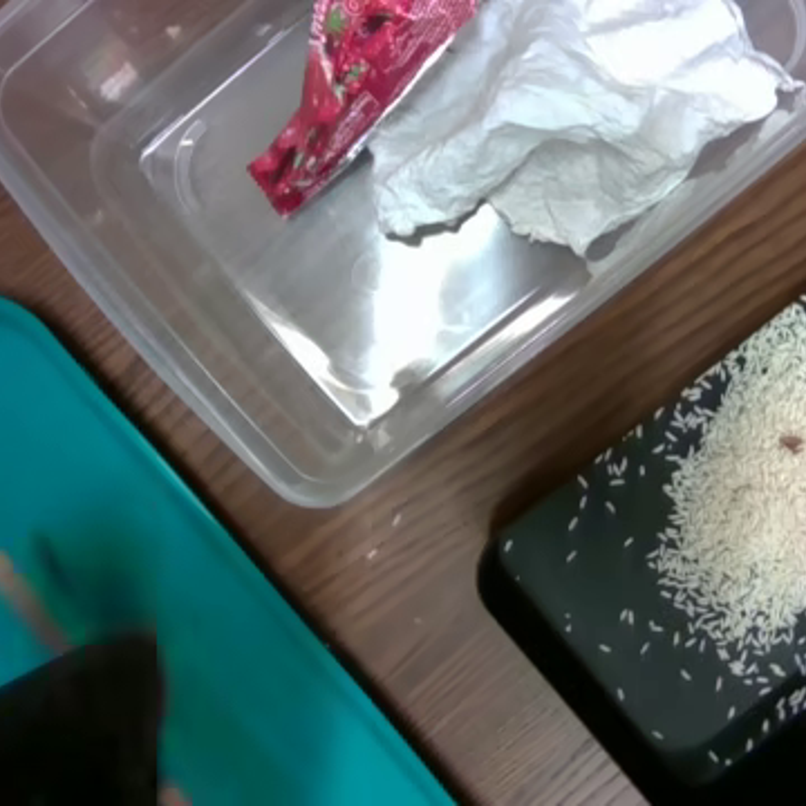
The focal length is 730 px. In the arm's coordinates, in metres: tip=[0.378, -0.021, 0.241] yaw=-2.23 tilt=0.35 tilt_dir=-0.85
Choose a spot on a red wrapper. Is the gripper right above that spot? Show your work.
Red wrapper: at (377, 36)
Going straight down, the gripper lands at: (474, 428)
Error right in the image ≈ -0.040 m
Error up in the image ≈ 0.161 m
Image right, in the arm's axes = (cos(yaw), sin(yaw)) = (cos(-2.23), sin(-2.23)) = (-0.612, -0.790)
Image up, in the arm's axes = (-sin(yaw), cos(yaw)) = (0.790, -0.612)
Move = error right × image right + error up × image up = -0.040 × (-0.612, -0.790) + 0.161 × (0.790, -0.612) = (0.152, -0.067) m
Goal = tip + move = (0.378, -0.021) + (0.152, -0.067) = (0.530, -0.088) m
Length of the move = √(0.152² + (-0.067)²) = 0.166 m
Lined up (within 0.02 m)? 0.166 ≥ 0.02, so no
